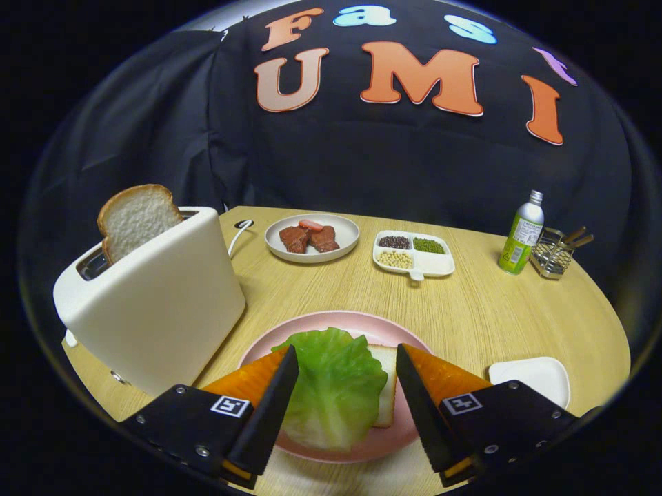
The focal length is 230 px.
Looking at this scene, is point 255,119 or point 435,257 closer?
point 435,257

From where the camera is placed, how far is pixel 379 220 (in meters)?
0.638

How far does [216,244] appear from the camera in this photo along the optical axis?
0.741ft

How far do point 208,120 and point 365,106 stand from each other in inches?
26.19

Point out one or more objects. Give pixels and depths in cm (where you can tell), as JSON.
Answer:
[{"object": "pink plate", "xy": [312, 322], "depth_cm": 26.2}, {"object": "wooden table", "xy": [486, 303], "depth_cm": 30.7}, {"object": "green lettuce leaf", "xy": [334, 386]}, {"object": "white toaster", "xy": [155, 303]}, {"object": "green bottle", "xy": [523, 234], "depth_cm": 32.9}, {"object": "white tray", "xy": [534, 377]}]

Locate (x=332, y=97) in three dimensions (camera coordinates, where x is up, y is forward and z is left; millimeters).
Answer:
(564, 579, 9)

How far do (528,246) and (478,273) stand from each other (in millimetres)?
132

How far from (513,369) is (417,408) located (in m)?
0.226

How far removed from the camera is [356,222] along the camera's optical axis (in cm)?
62.7

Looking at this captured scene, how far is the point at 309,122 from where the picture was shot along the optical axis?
2.168 ft

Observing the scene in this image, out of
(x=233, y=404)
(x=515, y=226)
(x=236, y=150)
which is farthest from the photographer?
(x=236, y=150)

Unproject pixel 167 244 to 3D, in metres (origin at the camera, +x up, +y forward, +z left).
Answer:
(0.006, 0.157, 0.141)

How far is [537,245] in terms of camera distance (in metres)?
0.383

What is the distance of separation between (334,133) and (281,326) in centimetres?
67.7

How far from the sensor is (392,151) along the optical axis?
617mm

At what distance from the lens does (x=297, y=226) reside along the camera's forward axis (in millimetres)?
528

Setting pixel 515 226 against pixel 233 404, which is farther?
pixel 515 226

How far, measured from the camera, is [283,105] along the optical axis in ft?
2.142
